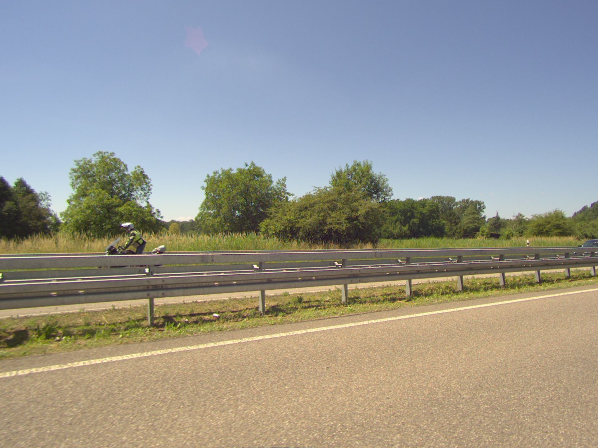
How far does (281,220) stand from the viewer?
32079 mm

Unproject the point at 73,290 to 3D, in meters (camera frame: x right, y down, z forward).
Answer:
(-3.13, 0.89, 4.96)

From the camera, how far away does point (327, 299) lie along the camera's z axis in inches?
299

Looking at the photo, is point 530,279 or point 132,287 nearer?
point 132,287

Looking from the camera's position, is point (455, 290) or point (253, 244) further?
point (253, 244)

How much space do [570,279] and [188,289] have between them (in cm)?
1170

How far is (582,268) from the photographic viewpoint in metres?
15.0

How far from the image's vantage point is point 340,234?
31141 mm

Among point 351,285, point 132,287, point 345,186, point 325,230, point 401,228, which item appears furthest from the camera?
point 401,228

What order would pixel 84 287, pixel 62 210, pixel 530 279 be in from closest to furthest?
pixel 84 287 < pixel 530 279 < pixel 62 210

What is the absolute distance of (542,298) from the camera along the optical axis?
857cm

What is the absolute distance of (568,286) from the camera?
1030 cm

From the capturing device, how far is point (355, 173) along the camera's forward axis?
116ft

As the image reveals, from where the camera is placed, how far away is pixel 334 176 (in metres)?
34.8

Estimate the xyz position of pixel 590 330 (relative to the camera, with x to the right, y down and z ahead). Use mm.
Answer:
(4427, 1564, 5809)

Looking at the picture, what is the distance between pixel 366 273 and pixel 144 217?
42373 mm

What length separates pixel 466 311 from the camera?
6.93m

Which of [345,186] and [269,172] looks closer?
[345,186]

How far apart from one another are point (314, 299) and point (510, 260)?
21.8 ft

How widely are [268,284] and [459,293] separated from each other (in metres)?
4.87

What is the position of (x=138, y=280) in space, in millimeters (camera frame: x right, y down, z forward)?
(-2412, 824, 5418)

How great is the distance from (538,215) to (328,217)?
42.6m

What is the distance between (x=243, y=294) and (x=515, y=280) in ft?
27.8
